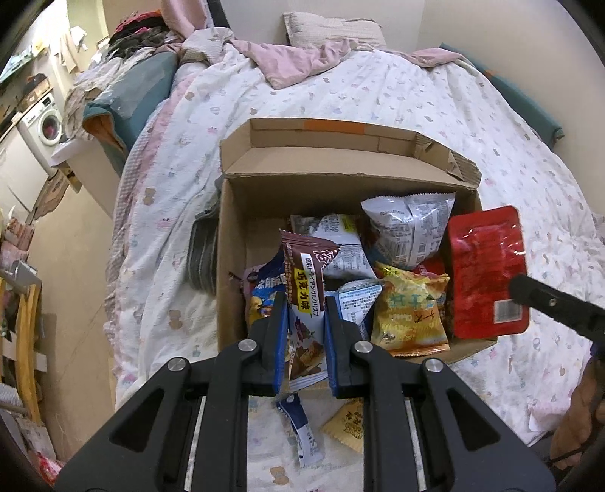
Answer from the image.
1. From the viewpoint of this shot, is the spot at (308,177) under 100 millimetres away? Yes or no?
No
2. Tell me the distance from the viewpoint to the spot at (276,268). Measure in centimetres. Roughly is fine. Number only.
21
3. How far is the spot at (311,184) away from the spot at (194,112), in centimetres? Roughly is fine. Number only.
35
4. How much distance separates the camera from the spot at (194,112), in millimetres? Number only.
383
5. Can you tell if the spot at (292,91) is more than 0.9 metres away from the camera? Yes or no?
No
